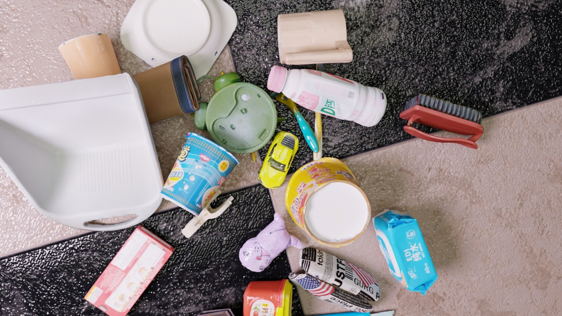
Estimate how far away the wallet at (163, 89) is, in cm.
65.7
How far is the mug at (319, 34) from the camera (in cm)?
65.3
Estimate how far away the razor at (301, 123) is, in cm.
70.2
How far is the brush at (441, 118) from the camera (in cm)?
71.0
